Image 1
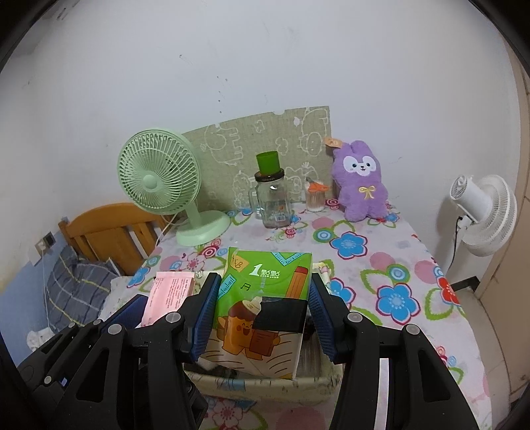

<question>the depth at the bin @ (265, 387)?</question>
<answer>Around 13cm</answer>
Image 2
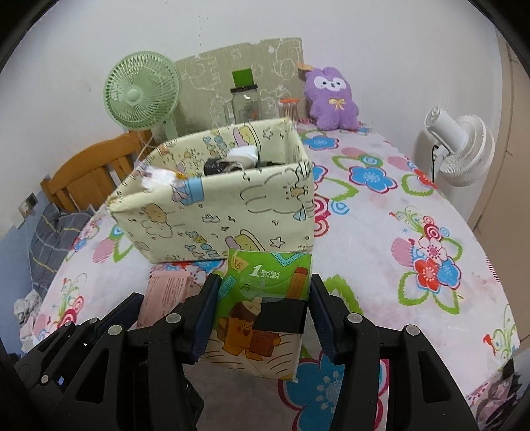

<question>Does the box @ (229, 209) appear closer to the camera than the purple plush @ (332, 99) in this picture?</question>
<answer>Yes</answer>
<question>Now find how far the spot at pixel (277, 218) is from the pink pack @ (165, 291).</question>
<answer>Around 11cm</answer>
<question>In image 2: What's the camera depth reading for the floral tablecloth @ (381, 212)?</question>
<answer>Around 23cm</answer>
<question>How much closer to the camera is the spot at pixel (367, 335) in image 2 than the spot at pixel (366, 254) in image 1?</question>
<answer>31cm</answer>
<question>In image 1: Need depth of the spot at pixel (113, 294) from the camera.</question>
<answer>Around 53cm</answer>
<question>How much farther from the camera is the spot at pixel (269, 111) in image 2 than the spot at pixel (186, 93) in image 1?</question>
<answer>10cm</answer>
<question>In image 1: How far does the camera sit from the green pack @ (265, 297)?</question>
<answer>Around 10cm</answer>
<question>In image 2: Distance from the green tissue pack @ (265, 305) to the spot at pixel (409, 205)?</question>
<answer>Around 25cm</answer>
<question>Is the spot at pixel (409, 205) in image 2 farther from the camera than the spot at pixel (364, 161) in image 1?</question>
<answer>No</answer>
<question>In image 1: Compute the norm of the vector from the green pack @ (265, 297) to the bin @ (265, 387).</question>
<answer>Around 10cm</answer>
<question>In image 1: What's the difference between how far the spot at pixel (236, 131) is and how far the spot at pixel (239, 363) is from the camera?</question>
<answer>Around 45cm</answer>
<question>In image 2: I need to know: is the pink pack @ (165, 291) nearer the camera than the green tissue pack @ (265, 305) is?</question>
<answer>No</answer>
